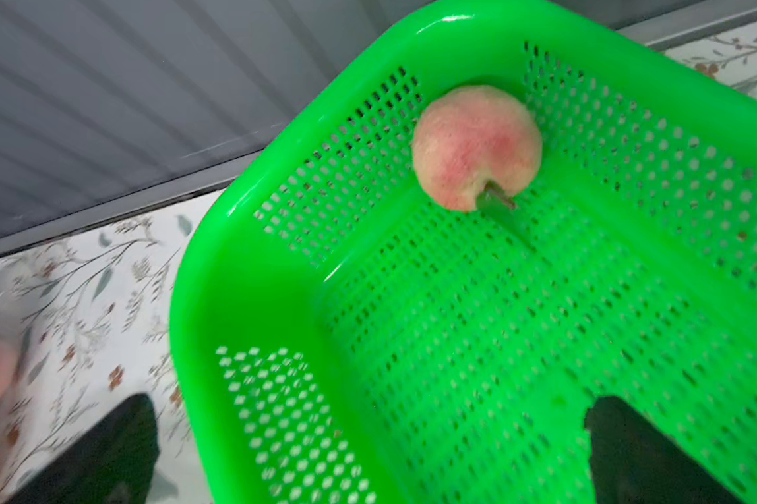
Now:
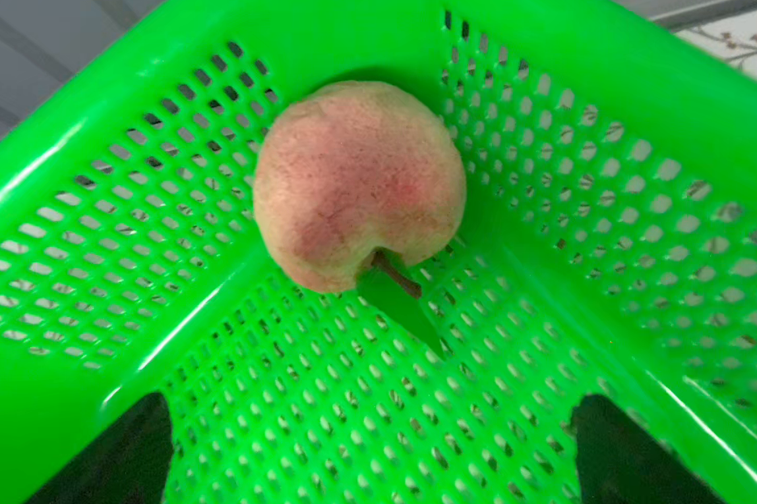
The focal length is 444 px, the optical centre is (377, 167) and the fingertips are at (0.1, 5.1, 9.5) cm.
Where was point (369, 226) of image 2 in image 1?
[483, 162]
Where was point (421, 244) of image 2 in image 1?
[514, 176]
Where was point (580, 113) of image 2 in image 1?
[614, 99]
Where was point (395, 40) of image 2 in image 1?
[495, 60]
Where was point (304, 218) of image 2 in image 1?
[447, 158]
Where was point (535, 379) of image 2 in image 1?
[593, 265]
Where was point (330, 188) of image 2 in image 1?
[461, 140]
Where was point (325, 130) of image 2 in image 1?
[457, 110]
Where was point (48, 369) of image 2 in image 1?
[292, 260]
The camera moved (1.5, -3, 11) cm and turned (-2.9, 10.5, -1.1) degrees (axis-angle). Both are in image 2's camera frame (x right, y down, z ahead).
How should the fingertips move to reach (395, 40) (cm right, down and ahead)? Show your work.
Same point in image 1: (495, 60)
Lens distortion: small, but non-square pixels can throw off triangulation
Depth by eye: about 15.2 cm
Right of the camera: about 0.6 cm
Down from the camera: about -4.1 cm
From the fingertips = (right, down, depth) - fingertips = (0.6, -4.1, 15.2) - (0.1, 5.1, 9.5) = (0.5, -9.2, 5.7) cm
Would closing now pinch that exact spot? no
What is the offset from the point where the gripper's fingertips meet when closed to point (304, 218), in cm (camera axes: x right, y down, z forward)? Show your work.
Same point in image 1: (447, 158)
Lens distortion: small
Without the rotation = (447, 158) rotated by (2.9, -10.5, 1.1) degrees = (365, 136)
Parallax in y = 136 - 218 = -82 px
Pixels from centre = 136 - 167 = -31 px
Depth = (focal length * move down - pixels from centre * move ahead) / parallax = (444 * (-3) - (-31) * 11) / (-82) = (-1332 - (-341)) / (-82) = -991 / (-82) = 12.1 cm
Right of the camera = (x - centre x) * depth / focal length = (304 - 377) * 12.1 / 444 = -2.0 cm
Down from the camera = (y - centre y) * depth / focal length = (218 - 167) * 12.1 / 444 = 1.4 cm
From the fingertips = (right, down, depth) - fingertips = (-2.0, 1.4, 12.1) - (0.1, 5.1, 9.5) = (-2.1, -3.7, 2.6) cm
Would closing now pinch that exact spot? no
